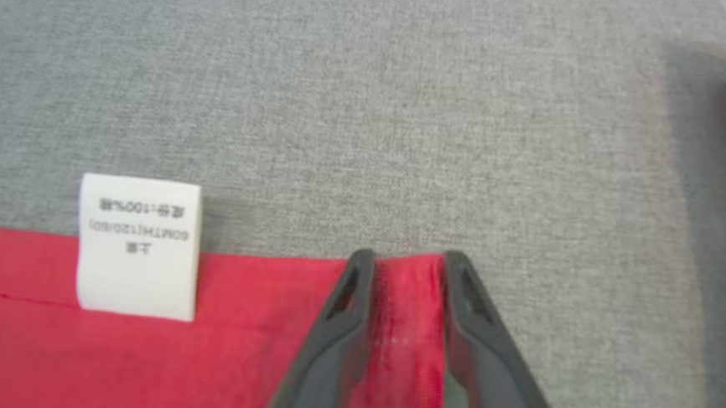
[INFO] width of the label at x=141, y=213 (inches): 1.0
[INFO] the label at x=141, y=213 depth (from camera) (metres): 0.088
